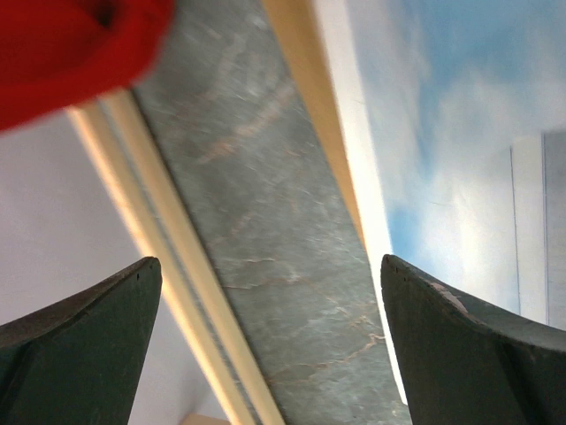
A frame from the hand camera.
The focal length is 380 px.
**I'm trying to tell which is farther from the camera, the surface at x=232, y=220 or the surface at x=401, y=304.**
The surface at x=232, y=220, by depth.

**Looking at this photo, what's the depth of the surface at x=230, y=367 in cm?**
The surface at x=230, y=367 sits about 30.2 cm away.

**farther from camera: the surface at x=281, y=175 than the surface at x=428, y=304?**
Yes.

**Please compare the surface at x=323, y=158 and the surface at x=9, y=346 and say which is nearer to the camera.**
The surface at x=9, y=346 is closer.

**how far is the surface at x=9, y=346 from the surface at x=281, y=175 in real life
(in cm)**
About 18.1 cm.

